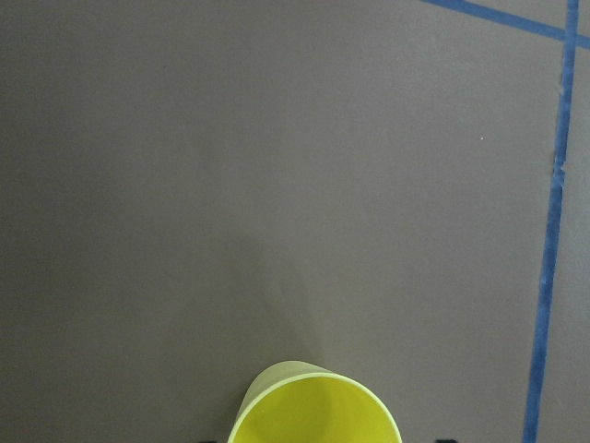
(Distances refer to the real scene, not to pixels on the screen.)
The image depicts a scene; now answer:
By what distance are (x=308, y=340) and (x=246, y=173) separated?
11.0 centimetres

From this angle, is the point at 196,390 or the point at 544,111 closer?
the point at 196,390

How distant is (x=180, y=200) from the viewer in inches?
10.24

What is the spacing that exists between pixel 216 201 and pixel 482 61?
0.208 m

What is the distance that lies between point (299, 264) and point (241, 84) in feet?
0.393

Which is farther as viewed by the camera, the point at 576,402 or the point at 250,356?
the point at 576,402

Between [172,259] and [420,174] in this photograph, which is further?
[420,174]

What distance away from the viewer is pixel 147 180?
0.259 m

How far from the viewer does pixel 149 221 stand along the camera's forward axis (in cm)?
25.7

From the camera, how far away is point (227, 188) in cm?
26.5

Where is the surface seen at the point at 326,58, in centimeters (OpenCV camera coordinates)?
(2.1, -10.9, 28.3)

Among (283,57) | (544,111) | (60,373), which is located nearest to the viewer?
(60,373)

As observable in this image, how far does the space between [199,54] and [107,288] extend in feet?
0.507

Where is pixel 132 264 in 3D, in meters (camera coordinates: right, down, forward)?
(-0.097, 0.024, 0.254)

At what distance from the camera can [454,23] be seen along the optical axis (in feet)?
0.982

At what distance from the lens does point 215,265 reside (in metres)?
0.259

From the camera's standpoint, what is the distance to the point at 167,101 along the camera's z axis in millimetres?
266

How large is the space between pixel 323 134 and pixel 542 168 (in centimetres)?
15.7

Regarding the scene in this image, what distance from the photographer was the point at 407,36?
11.53 inches

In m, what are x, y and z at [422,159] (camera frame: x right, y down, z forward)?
(0.084, -0.043, 0.284)

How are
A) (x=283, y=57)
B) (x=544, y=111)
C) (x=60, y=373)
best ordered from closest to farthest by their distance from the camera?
1. (x=60, y=373)
2. (x=283, y=57)
3. (x=544, y=111)

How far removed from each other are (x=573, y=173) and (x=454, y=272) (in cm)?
11.9

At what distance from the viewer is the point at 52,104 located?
0.841 feet
